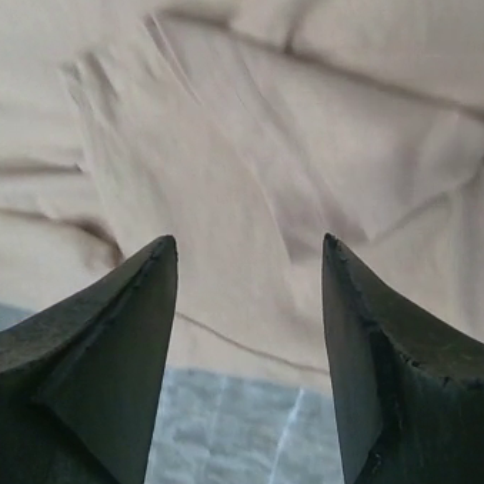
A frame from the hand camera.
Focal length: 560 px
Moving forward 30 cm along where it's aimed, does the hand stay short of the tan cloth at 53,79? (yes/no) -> no
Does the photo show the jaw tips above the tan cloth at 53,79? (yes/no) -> No.
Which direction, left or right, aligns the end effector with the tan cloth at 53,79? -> Pretty sure it's left.
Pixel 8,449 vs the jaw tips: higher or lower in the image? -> In the image, pixel 8,449 appears lower than the jaw tips.
